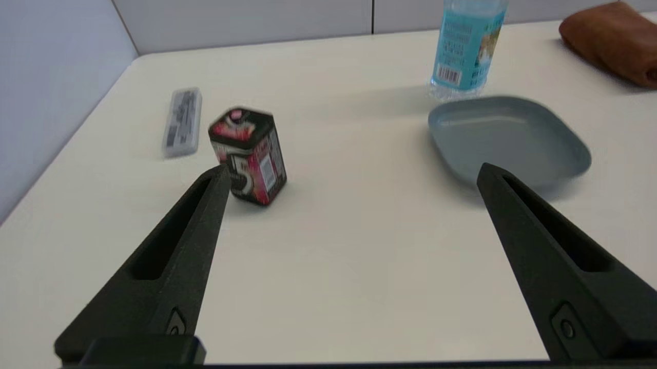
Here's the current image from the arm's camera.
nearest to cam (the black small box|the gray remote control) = black small box
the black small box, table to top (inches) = 3.2
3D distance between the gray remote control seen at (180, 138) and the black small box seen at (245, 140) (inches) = 6.2
